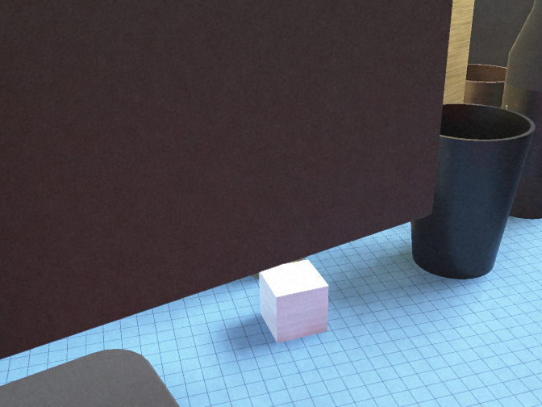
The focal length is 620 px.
Length of the straight line joining the cup at [472, 190] and the cube at [293, 300] in centimetres? Answer: 14.4
When you look at this photo, can you tell me which of the two, the cube at [293, 300] or the spot at [273, 186], is positioned farther away from the camera that took it? Answer: cube at [293, 300]
quick q: the spot at [21, 101] farther from cam than the cup at [472, 190]? Reply YES or NO. Answer: NO
